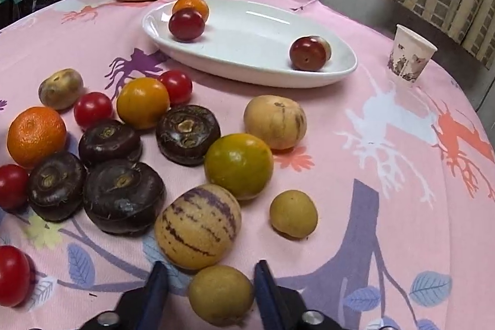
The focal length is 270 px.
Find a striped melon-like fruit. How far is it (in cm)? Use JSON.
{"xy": [197, 229], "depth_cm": 10.8}
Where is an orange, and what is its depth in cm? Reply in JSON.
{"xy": [36, 134], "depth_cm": 14.2}
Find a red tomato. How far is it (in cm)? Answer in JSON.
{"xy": [5, 270], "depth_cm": 9.7}
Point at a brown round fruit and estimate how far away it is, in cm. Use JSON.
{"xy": [274, 118], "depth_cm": 16.6}
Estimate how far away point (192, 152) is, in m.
0.160
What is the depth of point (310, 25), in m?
0.307
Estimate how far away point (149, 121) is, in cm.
17.0
